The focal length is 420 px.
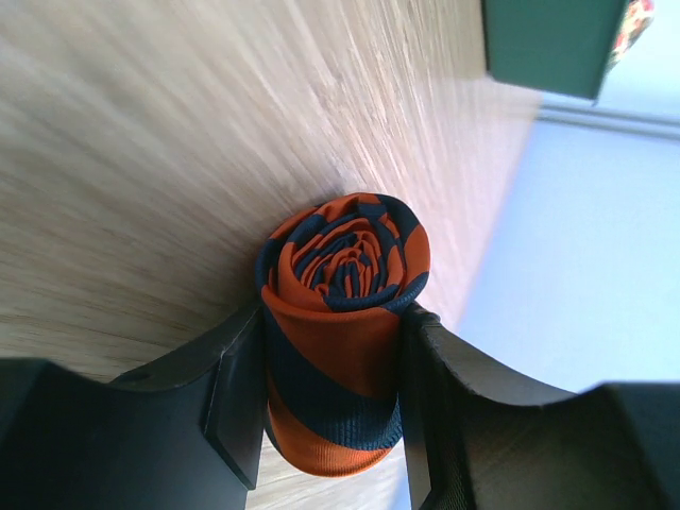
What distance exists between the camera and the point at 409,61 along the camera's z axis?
8.14 inches

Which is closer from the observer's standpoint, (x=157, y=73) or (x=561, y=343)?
(x=157, y=73)

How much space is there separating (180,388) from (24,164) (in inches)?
2.07

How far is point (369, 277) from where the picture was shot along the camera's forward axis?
125 mm

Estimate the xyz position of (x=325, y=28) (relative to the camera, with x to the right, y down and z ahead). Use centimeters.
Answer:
(-0.5, -7.8, 14.2)

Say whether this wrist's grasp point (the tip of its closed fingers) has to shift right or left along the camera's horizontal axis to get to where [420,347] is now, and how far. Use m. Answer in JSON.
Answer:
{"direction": "right", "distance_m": 0.022}

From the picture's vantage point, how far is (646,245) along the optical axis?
608mm

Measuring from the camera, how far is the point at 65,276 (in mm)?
90

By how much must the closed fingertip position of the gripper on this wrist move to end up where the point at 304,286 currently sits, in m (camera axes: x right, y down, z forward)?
(-0.008, -0.009, -0.032)

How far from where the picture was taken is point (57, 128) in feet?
0.263

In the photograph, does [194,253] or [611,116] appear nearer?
[194,253]

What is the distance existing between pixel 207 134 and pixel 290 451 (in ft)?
0.308

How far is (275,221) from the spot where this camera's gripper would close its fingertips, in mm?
37

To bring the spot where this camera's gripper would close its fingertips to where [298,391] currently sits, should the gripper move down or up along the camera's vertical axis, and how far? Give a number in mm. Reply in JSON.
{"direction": "down", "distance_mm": 19}

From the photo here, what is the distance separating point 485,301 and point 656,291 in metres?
0.232

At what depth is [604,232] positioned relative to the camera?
635mm

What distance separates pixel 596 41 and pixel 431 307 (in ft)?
0.838

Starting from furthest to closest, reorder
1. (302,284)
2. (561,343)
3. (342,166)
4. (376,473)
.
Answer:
(561,343)
(376,473)
(342,166)
(302,284)

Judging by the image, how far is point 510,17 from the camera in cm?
27.0

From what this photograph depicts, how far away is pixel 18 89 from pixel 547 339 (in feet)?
2.173

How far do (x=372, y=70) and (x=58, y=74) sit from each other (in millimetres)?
129

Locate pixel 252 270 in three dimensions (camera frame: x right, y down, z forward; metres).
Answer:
(-0.031, 0.006, 0.147)

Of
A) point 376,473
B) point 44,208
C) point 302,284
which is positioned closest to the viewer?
point 44,208

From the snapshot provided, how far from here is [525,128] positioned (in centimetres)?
61.2

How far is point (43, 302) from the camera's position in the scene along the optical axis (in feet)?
0.286

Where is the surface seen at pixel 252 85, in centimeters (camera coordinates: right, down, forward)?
(-2.6, -4.9, 12.1)

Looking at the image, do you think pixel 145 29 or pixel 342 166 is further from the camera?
pixel 342 166
